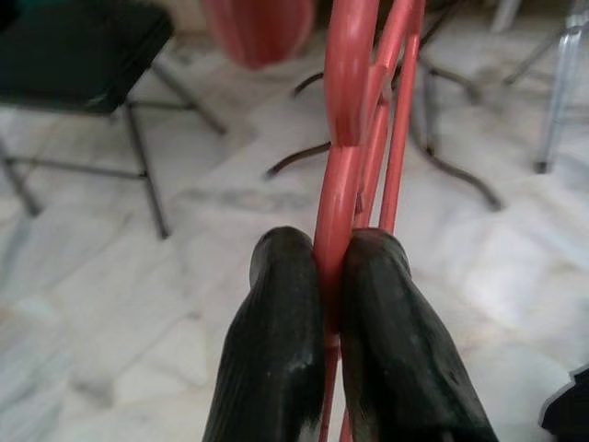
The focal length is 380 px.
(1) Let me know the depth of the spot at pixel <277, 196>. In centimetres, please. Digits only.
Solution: 102.3
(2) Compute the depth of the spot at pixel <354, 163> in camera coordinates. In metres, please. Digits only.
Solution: 0.081
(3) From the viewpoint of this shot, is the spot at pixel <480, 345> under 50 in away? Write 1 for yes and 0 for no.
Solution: 1
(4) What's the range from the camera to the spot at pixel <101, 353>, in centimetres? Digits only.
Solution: 81.5
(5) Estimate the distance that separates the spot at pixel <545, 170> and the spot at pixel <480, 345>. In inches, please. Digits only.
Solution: 22.1
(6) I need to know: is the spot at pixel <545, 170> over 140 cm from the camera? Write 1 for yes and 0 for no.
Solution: 0
